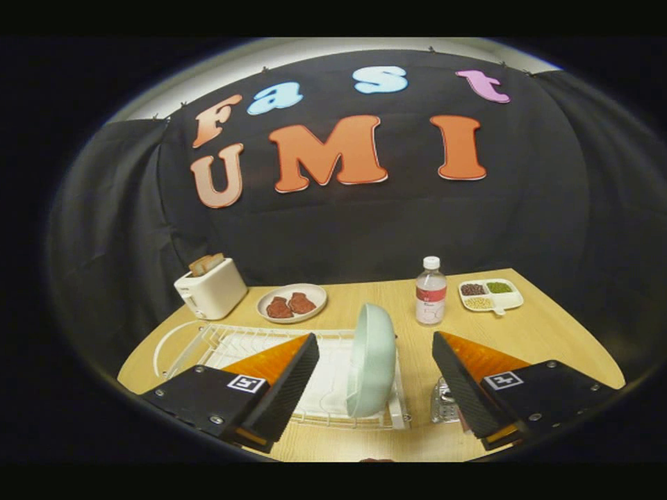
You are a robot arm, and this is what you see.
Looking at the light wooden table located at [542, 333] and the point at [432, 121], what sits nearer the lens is the light wooden table located at [542, 333].
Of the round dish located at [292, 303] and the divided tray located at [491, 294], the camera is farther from the round dish.
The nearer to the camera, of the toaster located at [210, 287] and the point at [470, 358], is the point at [470, 358].
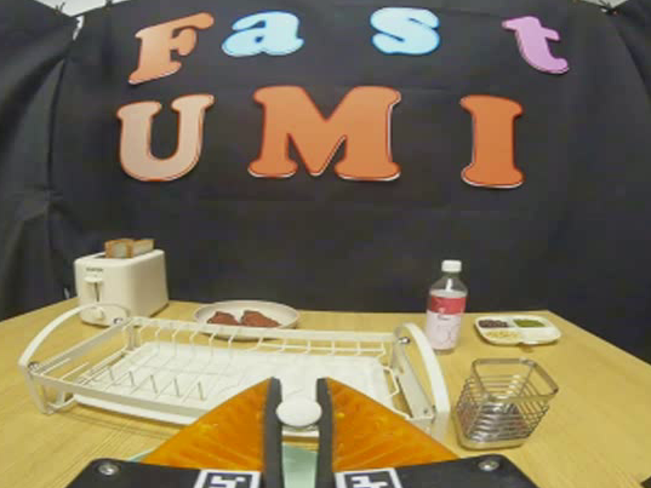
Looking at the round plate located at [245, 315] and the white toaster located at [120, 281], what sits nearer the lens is the white toaster.
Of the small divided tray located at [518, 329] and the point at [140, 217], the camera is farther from the point at [140, 217].
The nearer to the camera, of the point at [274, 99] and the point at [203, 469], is the point at [203, 469].
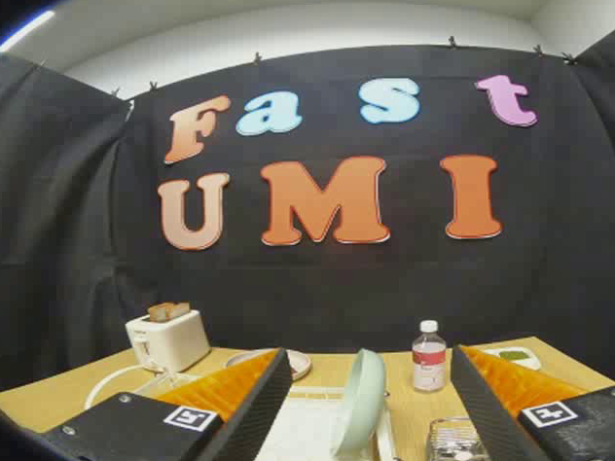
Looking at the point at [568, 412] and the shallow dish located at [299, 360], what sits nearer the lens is the point at [568, 412].
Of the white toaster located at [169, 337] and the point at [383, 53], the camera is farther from the point at [383, 53].
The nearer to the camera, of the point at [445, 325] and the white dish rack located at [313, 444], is the white dish rack located at [313, 444].
